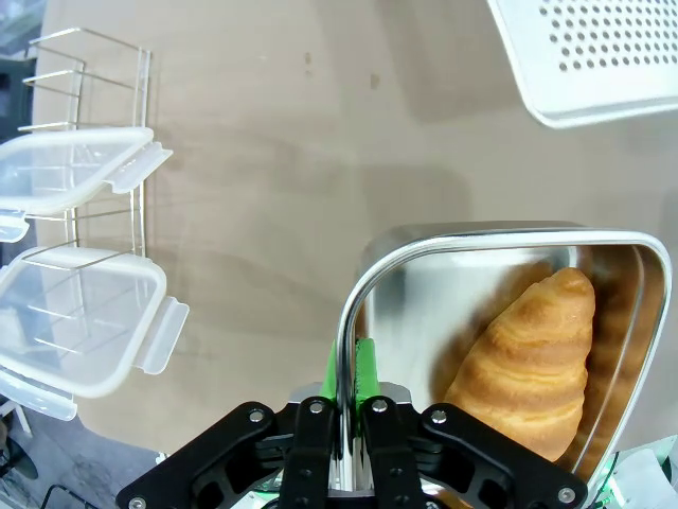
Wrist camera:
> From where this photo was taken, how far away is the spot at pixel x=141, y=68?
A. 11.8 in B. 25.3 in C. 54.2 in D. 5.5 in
A
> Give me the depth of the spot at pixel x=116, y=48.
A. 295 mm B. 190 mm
A
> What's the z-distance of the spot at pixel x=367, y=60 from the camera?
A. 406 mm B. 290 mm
B
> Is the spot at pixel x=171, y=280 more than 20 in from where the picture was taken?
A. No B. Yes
A
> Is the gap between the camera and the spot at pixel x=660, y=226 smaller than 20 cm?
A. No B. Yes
A
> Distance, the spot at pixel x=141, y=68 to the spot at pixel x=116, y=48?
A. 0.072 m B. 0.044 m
B
